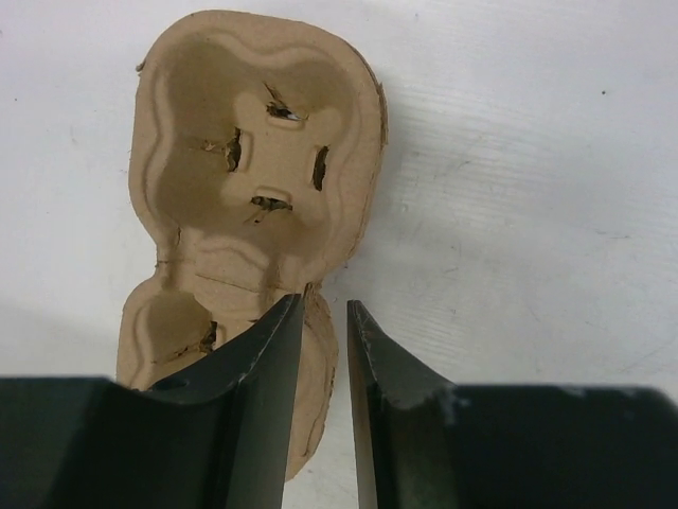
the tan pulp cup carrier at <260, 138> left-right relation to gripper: Left.
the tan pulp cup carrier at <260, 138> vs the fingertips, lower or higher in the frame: Higher.
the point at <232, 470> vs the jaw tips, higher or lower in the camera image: Lower.
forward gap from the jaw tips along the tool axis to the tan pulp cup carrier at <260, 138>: 3.7 in.
